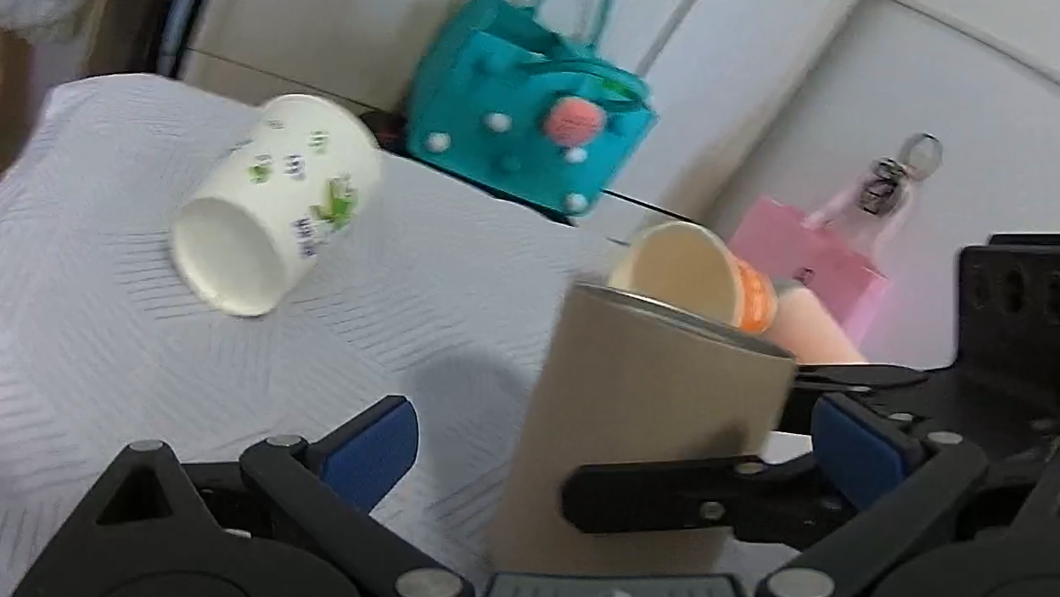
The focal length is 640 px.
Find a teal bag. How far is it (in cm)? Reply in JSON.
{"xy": [496, 76], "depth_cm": 72.5}
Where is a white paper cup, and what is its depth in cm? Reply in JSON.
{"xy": [294, 183], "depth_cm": 21.0}
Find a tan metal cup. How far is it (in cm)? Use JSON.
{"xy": [642, 380], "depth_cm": 15.4}
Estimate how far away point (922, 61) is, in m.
1.02
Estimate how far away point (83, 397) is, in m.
0.14
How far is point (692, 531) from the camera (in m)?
0.15
